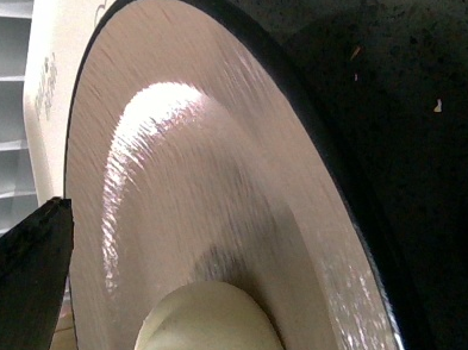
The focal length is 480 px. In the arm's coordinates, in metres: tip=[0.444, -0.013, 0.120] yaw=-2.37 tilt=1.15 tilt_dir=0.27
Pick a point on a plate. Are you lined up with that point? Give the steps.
Plate: at (205, 174)
Where the gripper would land if it went straight down: (404, 189)
Error right in the picture: about -0.064 m
Error up in the picture: about -0.007 m, after correcting for the viewing angle (in raw pixels, the point is above the landing spot)
Picture right, in the arm's axes = (cos(yaw), sin(yaw)) = (cos(-2.37), sin(-2.37)) = (-0.717, -0.697)
Picture up, in the arm's axes = (-sin(yaw), cos(yaw)) = (0.697, -0.717)
Move = error right * picture right + error up * picture up = -0.064 * (-0.717, -0.697) + (-0.007) * (0.697, -0.717) = (0.041, 0.050) m
Target = tip + move = (0.444, -0.013) + (0.041, 0.050) = (0.485, 0.037) m
Length of the move = sqrt(0.041^2 + 0.050^2) = 0.065 m
Lined up (within 0.02 m)? 0.065 >= 0.02, so no
